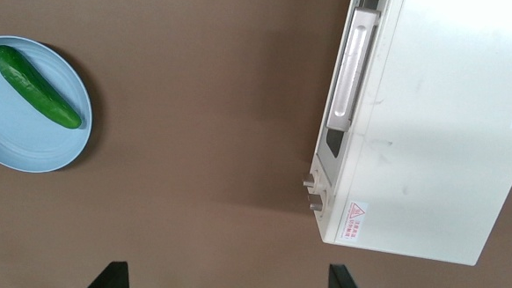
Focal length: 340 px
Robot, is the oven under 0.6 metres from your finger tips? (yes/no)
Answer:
yes
